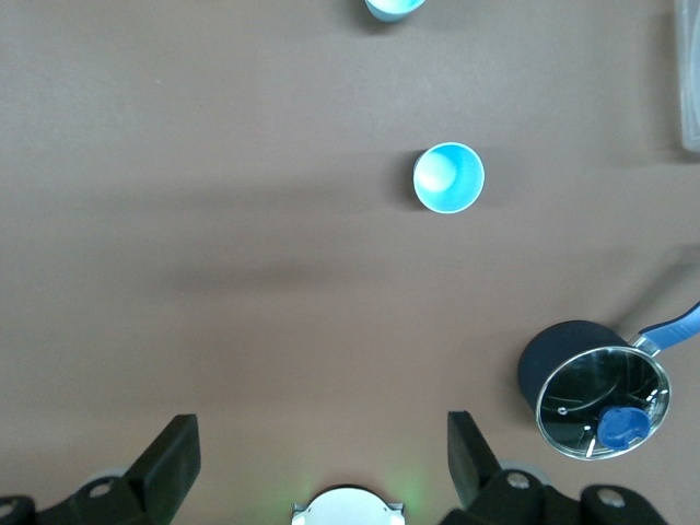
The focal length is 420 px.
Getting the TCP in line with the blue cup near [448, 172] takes one hundred thirty-four millimetres to the right and one hundred thirty-one millimetres up.
